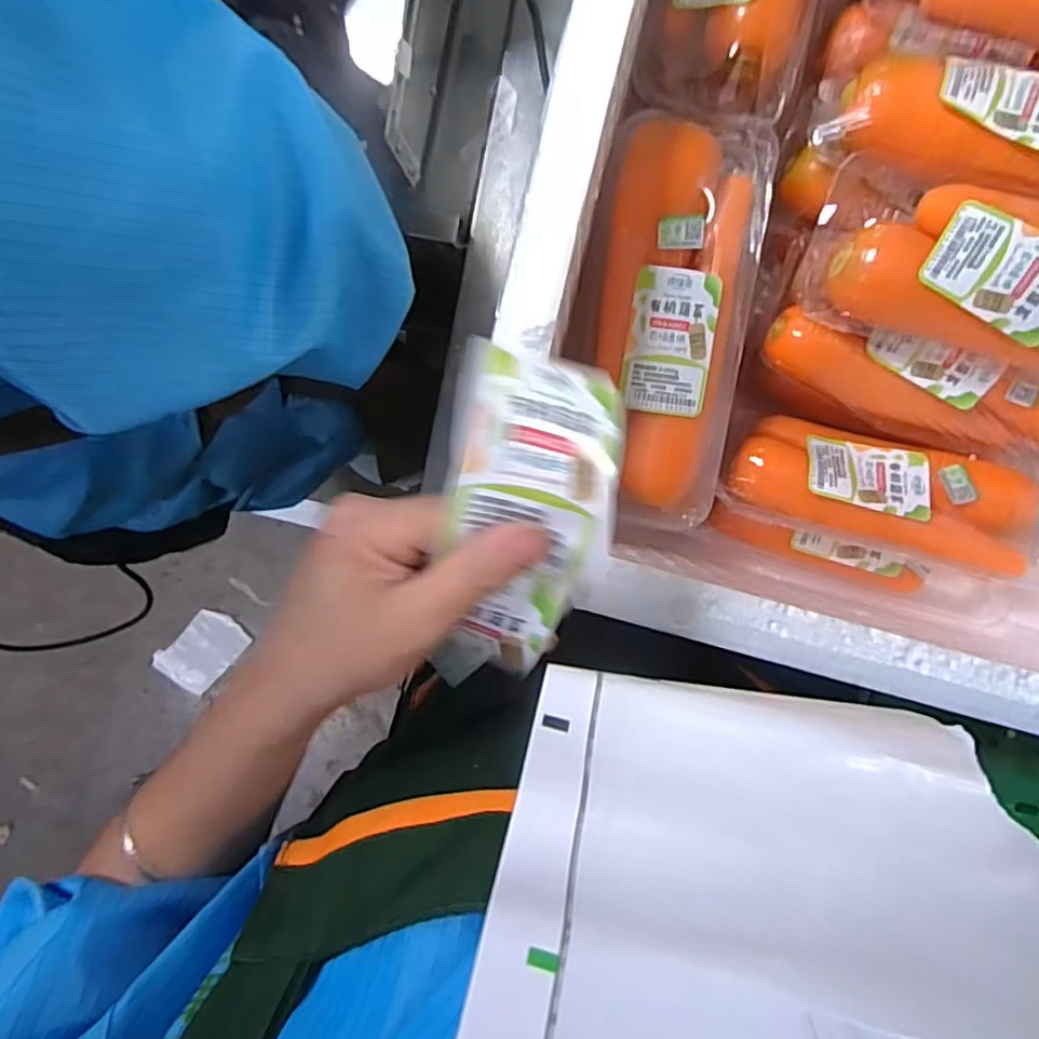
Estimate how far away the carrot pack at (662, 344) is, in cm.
40.2
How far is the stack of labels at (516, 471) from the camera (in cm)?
24.2
